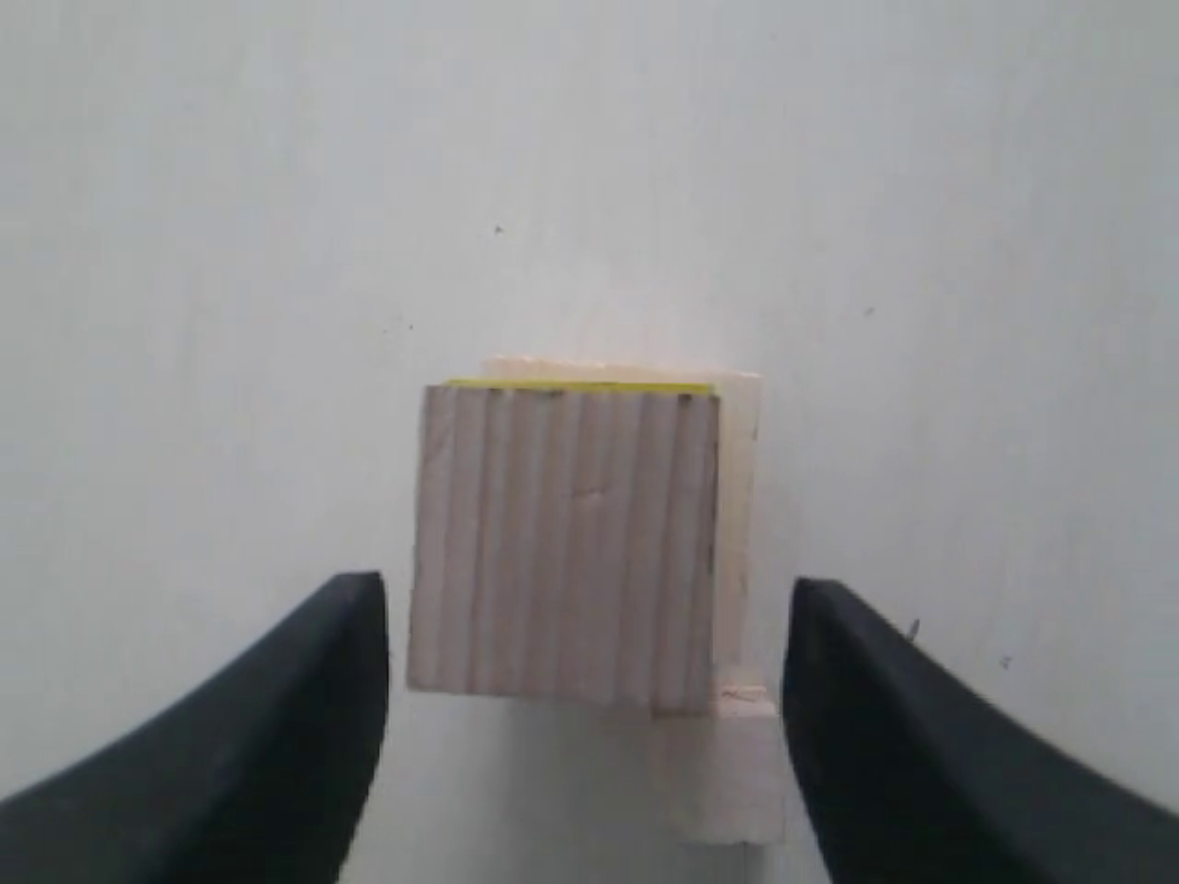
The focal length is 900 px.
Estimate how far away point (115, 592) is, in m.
0.35
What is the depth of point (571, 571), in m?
0.14
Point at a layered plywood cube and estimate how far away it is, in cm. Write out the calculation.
Position in the image: (562, 581)
Opposite edges: (559, 698), (572, 387)
Size in the image = √((572 - 559)² + (698 - 387)²) = 311 px
True size ≈ 4.9 cm
Depth = focal length × true size / size in the image = 900 × 4.9 / 311 = 14.2 cm
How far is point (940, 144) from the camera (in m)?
0.33
